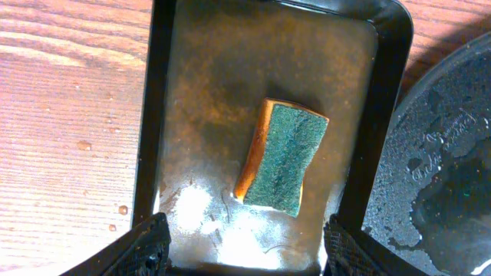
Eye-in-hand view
| true width of the sponge located at column 290, row 127 | 49 millimetres |
| the sponge located at column 290, row 127 tip-to-tip length | 85 millimetres |
| the sponge located at column 290, row 127 depth value | 195 millimetres |
